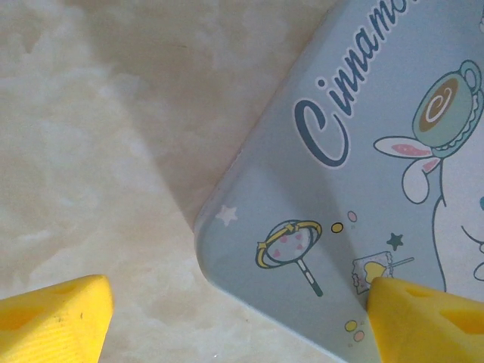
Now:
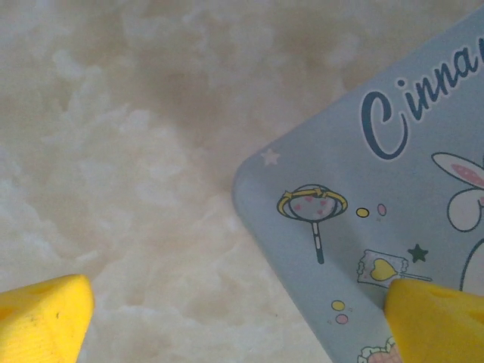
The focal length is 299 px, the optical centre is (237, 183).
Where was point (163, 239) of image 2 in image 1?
[135, 227]
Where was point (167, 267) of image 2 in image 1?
[135, 259]
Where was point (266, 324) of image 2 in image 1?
[235, 329]
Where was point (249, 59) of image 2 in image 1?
[258, 49]
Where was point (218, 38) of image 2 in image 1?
[228, 17]
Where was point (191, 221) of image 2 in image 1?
[170, 211]
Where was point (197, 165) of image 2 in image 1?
[186, 151]
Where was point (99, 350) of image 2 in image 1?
hidden
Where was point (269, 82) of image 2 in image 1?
[274, 78]
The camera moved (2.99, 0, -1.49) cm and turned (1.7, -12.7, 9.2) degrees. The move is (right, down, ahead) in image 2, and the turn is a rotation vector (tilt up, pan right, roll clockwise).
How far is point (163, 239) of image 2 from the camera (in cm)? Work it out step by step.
Match in image 1: (135, 227)
Lens distortion: small
Without the rotation = (135, 227) rotated by (-1.7, 12.7, -9.2) degrees = (213, 244)
Disparity in x = 213 - 163 = 50 px
Pixels from centre = 213 - 237 = -24 px
Depth = (focal length * move right - pixels from centre * move ahead) / disparity = (299 * 2.99 - (-24) * (-1.49)) / 50 = (894.01 - 35.76) / 50 = 858.25 / 50 = 17.2 cm
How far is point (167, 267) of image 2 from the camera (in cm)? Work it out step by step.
Match in image 1: (135, 259)
Lens distortion: small
Without the rotation = (135, 259) rotated by (-1.7, 12.7, -9.2) degrees = (217, 275)
Disparity in x = 217 - 167 = 50 px
Pixels from centre = 217 - 237 = -20 px
Depth = (focal length * move right - pixels from centre * move ahead) / disparity = (299 * 2.99 - (-20) * (-1.49)) / 50 = (894.01 - 29.8) / 50 = 864.21 / 50 = 17.3 cm
